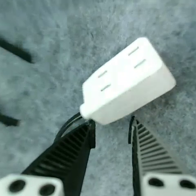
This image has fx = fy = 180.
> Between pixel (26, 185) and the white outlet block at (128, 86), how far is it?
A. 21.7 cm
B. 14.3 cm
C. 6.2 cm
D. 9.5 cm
C
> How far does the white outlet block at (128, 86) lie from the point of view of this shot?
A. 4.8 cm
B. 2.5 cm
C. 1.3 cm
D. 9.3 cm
D
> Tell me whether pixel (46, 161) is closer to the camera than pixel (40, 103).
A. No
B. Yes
B
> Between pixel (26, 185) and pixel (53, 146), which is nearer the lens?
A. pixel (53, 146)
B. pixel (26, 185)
B
